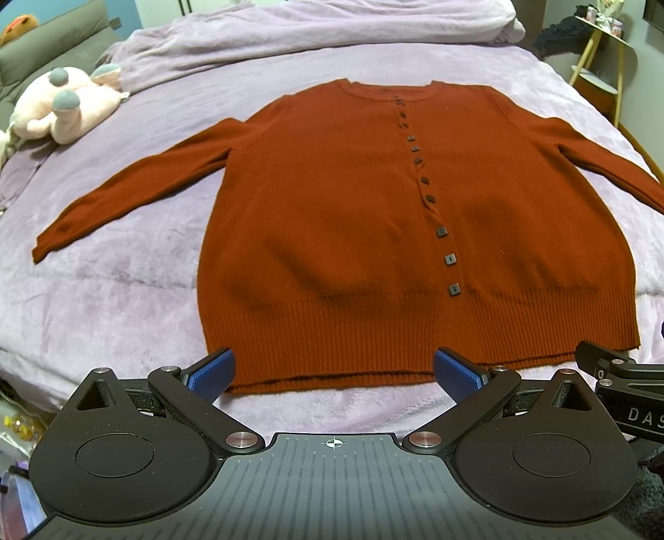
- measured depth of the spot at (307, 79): 552mm.
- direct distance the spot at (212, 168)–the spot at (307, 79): 332mm.
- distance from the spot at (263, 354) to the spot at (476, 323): 180mm.
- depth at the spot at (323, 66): 595mm.
